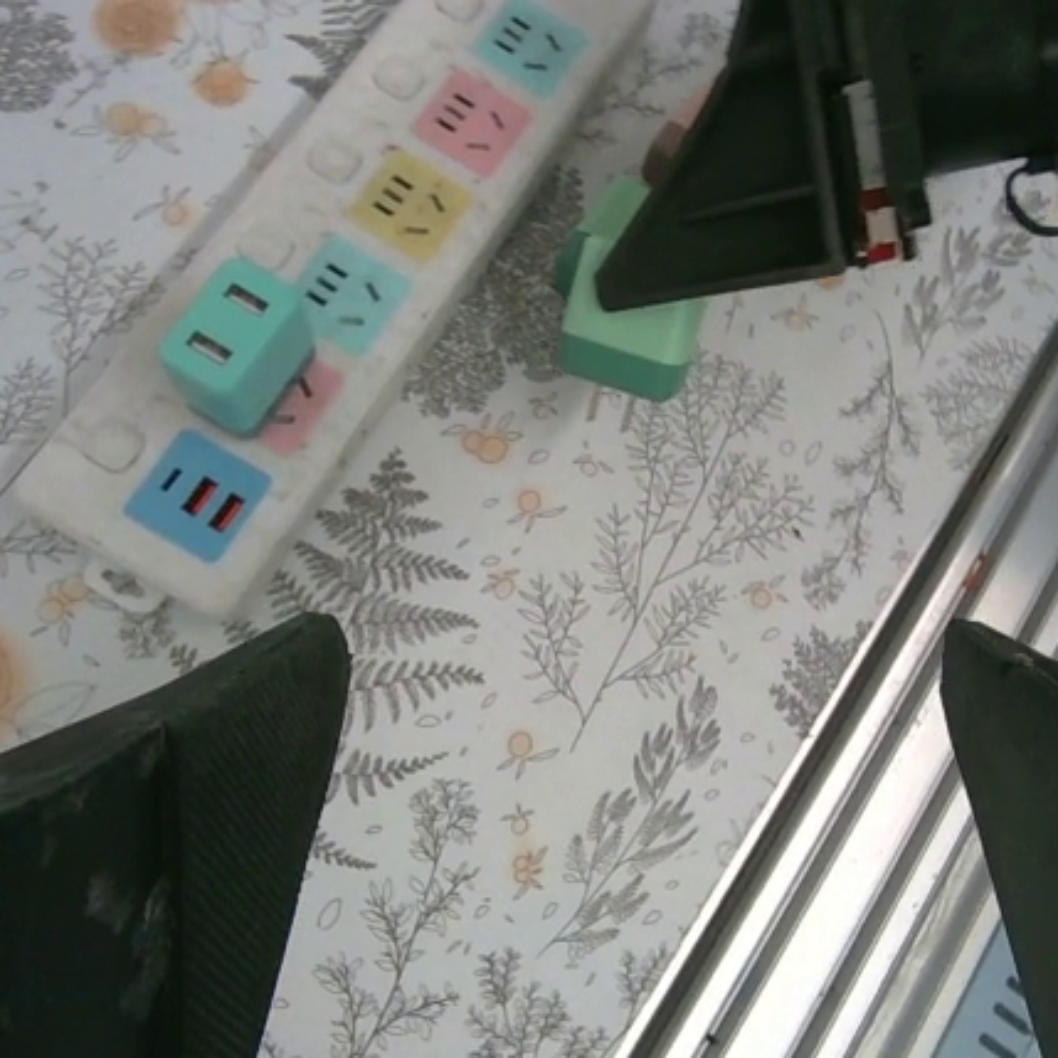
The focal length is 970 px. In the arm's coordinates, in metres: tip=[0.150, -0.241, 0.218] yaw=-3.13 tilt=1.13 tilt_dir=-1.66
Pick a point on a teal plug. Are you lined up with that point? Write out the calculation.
Teal plug: pixel (235, 346)
Where the gripper would land, going straight down: (522, 707)
Offset right in the image ≈ -0.093 m
Offset up in the image ≈ 0.096 m
Image right, in the arm's axes = (cos(yaw), sin(yaw)) = (cos(-3.13), sin(-3.13)) = (-1.000, -0.012)
Image up, in the arm's axes = (-sin(yaw), cos(yaw)) = (0.012, -1.000)
Move = offset right · image right + offset up · image up = -0.093 · (-1.000, -0.012) + 0.096 · (0.012, -1.000) = (0.094, -0.095) m
New position = tip + move = (0.150, -0.241) + (0.094, -0.095) = (0.244, -0.336) m
Distance to move = √(0.094² + (-0.095)²) = 0.134 m
Lined up (within 0.02 m)? 0.134 ≥ 0.02, so no
